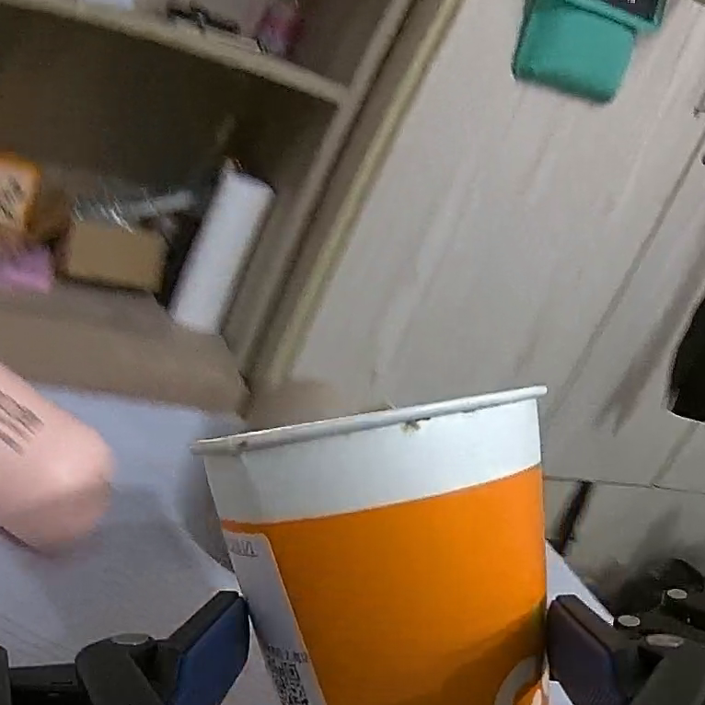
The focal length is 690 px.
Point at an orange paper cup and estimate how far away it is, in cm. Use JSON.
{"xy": [385, 537], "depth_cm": 11.5}
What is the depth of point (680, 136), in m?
0.72
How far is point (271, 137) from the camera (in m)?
0.73
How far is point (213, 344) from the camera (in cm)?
75.2
